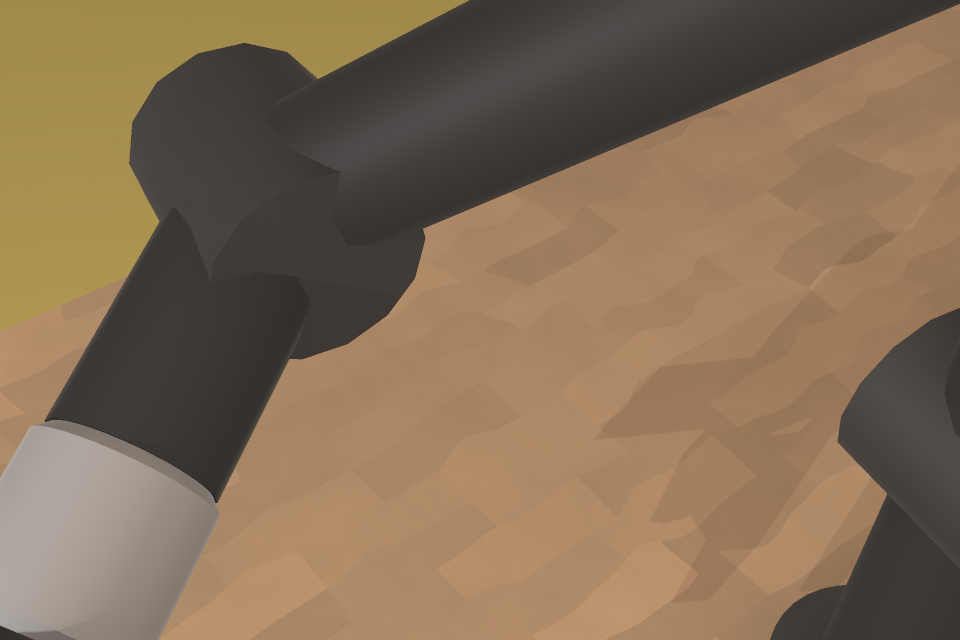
Looking through the camera, pixel [423, 98] is about twenty-four centimetres away.
From where the picture was taken, pixel [297, 456] is about forty-six centimetres away.
Pixel [865, 526] appears at a camera distance of forty-five centimetres.
As the crow flies, pixel [102, 309] to pixel [864, 548] is thirty-four centimetres.
The camera sees pixel [102, 309] at a depth of fifty-two centimetres.
The 3D distance between pixel [169, 300] and pixel [423, 98] comes to seven centimetres.
The image puts pixel [864, 548] at a depth of thirty-three centimetres.
From the viewpoint of this photo, pixel [330, 541] is forty-four centimetres away.
